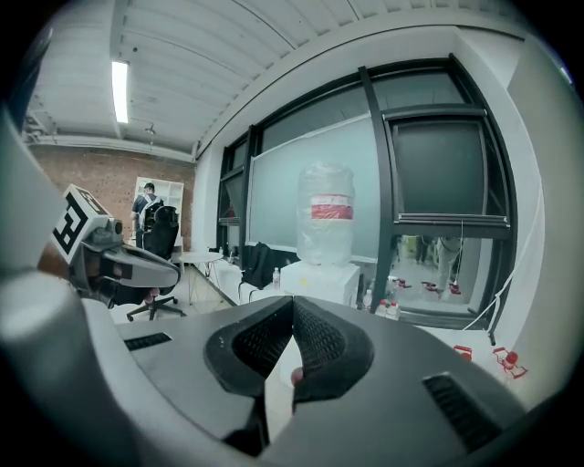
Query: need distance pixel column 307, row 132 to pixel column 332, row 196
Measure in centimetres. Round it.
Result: 124 cm
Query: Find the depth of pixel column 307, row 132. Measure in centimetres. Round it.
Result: 134 cm
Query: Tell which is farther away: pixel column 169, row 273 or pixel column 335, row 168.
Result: Pixel column 335, row 168
